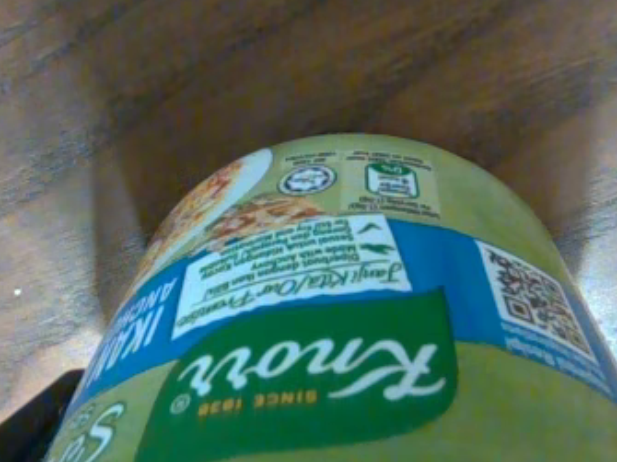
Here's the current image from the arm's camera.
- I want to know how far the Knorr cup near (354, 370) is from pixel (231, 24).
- 48 mm
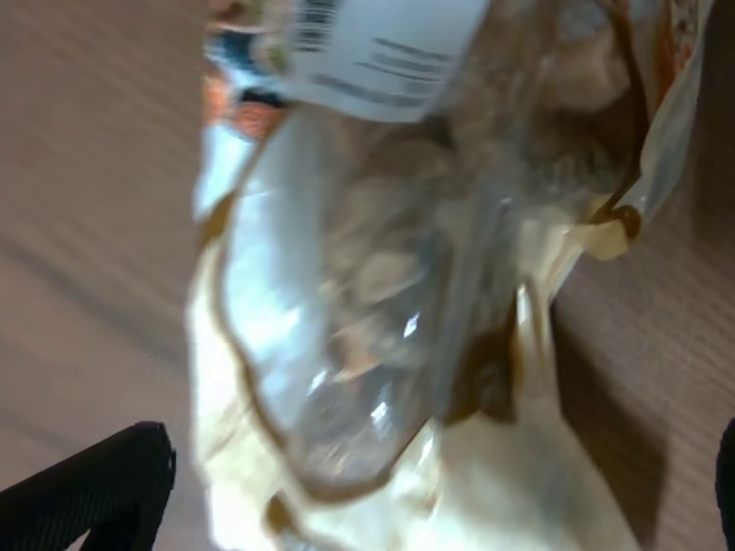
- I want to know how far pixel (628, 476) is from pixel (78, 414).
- 193 mm
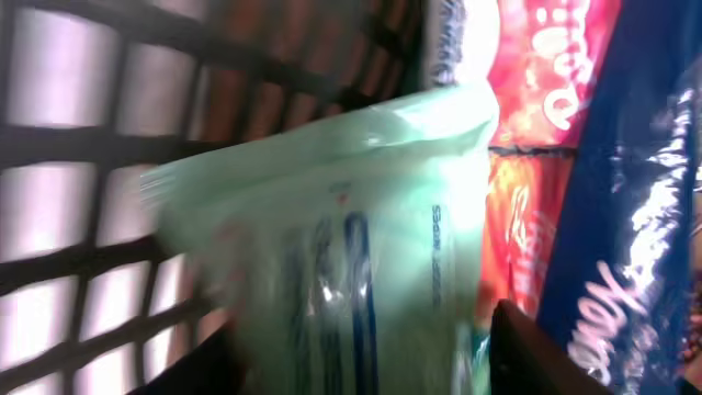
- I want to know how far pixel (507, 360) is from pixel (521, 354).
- 3 mm
